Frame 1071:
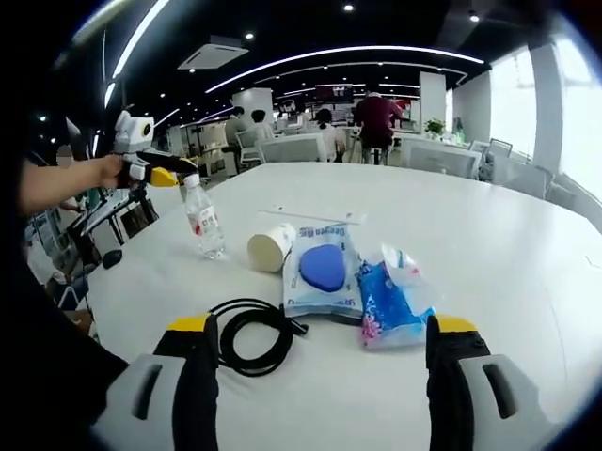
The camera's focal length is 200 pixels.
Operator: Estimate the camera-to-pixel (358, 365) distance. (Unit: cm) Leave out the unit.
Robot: 19.2
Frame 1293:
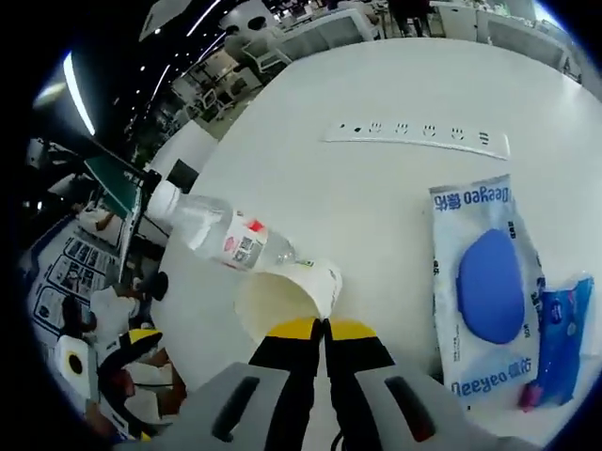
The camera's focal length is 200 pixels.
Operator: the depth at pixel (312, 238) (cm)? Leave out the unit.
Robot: 26.3
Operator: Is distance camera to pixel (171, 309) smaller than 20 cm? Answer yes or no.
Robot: no
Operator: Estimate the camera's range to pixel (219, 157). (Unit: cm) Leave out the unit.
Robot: 53.8
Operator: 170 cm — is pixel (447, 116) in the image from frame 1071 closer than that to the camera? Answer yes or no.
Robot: no
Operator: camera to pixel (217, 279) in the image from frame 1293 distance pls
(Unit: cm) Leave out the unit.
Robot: 32.3
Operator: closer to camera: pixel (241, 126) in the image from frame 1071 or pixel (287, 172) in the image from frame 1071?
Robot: pixel (287, 172) in the image from frame 1071
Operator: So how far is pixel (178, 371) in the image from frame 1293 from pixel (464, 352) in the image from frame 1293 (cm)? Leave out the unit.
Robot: 55.3
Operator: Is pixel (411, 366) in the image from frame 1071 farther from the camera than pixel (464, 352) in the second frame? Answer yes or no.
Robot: yes
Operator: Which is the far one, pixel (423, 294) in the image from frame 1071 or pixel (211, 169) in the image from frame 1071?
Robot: pixel (211, 169) in the image from frame 1071
